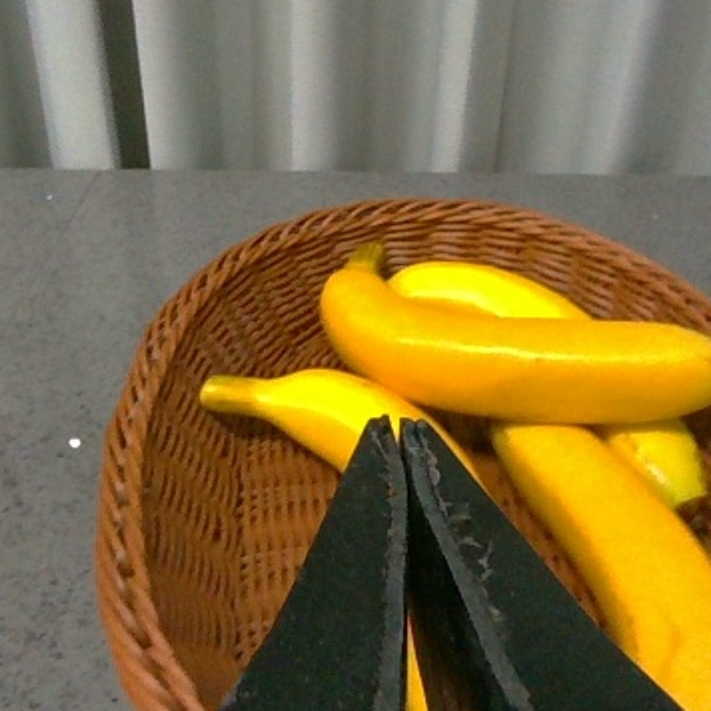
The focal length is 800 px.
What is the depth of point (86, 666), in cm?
27.9
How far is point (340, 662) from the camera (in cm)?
5.9
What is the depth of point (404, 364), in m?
0.336
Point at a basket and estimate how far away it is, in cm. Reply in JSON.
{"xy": [212, 504], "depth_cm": 31.5}
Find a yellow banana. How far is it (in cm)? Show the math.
Location: (448, 358)
Edges: (321, 304), (705, 406)
Size in the image = sqrt((705 - 321)^2 + (406 - 304)^2) = 397 px
True size ≈ 16.6 cm
Depth = focal length * true size / size in the image = 800 * 16.6 / 397 = 33.5 cm
